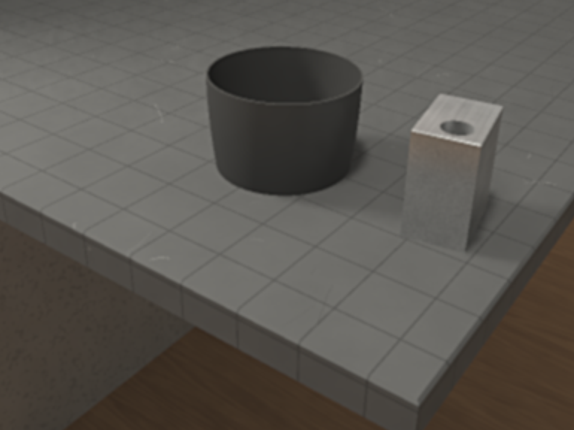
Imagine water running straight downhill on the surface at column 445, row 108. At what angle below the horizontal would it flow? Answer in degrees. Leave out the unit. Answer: 0
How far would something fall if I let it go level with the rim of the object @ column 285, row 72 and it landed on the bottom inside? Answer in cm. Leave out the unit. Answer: 7.1
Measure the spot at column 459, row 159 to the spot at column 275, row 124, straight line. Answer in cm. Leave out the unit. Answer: 12.6
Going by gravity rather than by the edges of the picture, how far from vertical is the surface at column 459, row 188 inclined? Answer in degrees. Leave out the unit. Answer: 0
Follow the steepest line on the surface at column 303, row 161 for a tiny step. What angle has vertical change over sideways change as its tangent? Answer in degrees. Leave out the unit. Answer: 85
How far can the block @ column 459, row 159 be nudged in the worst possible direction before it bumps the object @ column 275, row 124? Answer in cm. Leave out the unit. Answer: 5.7
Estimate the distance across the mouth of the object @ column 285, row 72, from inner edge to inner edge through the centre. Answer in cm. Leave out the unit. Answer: 11.1
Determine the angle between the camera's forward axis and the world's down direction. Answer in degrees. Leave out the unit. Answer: 57
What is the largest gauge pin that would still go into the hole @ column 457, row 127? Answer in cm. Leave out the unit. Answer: 2.2
